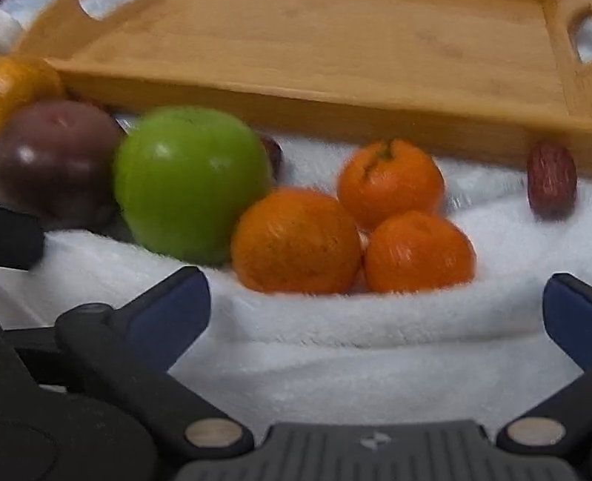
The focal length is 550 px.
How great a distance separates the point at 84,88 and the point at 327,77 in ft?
0.42

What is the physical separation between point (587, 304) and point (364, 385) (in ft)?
0.22

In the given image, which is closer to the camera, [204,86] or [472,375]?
[472,375]

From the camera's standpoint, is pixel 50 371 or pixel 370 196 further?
pixel 370 196

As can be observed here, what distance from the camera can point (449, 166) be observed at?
0.23 m

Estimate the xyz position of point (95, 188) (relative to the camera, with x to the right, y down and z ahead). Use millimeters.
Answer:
(-76, -17, 197)

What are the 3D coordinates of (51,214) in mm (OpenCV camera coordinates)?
(-92, -6, 194)

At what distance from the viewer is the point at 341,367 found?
0.15 metres

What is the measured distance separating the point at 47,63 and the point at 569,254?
0.827 feet

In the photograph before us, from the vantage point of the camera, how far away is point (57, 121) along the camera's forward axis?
7.97 inches

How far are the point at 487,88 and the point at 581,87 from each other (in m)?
0.05

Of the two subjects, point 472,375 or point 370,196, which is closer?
point 472,375

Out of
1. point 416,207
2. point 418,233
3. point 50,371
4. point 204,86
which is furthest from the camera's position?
point 204,86

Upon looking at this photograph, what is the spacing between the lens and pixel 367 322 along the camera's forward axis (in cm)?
15.9

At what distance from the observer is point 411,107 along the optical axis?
0.715ft

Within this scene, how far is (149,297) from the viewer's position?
0.11 metres

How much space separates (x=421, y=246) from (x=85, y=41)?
0.919 ft

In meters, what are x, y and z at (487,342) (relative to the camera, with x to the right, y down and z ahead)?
(0.055, 0.031, 0.154)

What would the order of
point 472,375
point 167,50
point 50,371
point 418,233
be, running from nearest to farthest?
point 50,371
point 472,375
point 418,233
point 167,50

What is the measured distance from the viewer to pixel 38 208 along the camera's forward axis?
19.2 cm

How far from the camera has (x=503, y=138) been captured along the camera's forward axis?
213 mm

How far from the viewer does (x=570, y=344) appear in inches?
4.38
